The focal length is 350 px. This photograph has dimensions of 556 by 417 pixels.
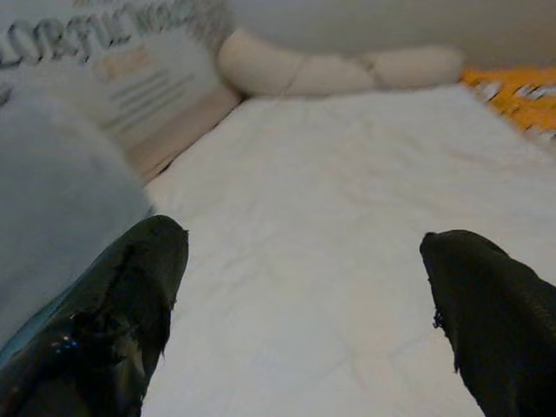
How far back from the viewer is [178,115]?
862mm

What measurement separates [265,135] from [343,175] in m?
0.282

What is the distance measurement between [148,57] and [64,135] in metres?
0.412

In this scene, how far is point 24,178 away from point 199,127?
0.549 metres

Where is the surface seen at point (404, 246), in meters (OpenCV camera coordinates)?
(0.163, 0.051, 0.458)

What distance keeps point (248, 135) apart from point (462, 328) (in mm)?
817

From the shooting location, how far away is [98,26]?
2.223 ft

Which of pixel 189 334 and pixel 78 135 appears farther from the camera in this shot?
pixel 78 135

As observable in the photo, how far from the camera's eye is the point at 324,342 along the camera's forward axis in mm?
349

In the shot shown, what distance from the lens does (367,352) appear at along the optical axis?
33.6 cm

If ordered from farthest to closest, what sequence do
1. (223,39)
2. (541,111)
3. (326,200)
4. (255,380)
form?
(223,39)
(541,111)
(326,200)
(255,380)

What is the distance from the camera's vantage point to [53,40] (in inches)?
23.09

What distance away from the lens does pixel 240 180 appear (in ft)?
2.205

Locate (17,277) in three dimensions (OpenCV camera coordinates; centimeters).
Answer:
(-25.9, 7.0, 35.5)

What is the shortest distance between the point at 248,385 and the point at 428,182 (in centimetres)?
43.5

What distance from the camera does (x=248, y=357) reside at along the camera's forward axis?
34.3 cm

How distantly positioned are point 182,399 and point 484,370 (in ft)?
0.996

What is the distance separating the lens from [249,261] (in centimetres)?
46.4

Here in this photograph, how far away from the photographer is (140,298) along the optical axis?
0.232ft

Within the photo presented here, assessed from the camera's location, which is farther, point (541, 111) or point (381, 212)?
point (541, 111)

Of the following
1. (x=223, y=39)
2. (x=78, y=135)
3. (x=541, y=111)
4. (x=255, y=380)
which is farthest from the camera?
(x=223, y=39)

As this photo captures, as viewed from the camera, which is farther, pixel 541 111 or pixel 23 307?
pixel 541 111

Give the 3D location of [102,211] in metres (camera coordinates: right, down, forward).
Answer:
(-0.229, 0.006, 0.466)
